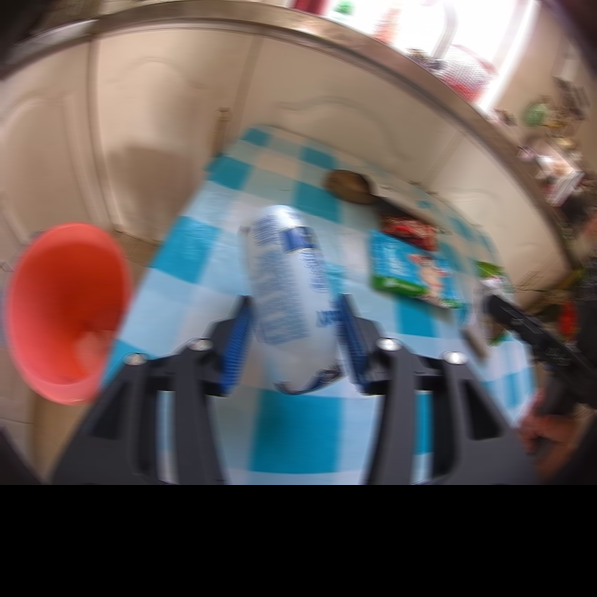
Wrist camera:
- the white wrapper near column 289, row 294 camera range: 9.9 centimeters
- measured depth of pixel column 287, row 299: 9.8 centimeters
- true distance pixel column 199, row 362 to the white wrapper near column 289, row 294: 4.8 centimeters
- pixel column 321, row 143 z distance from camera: 38.0 centimeters
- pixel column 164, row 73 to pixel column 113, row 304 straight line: 45.0 centimeters
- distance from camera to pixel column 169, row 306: 12.9 centimeters
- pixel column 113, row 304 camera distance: 31.8 centimeters
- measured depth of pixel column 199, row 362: 6.8 centimeters
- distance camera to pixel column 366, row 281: 20.2 centimeters
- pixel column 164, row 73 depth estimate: 29.3 centimeters
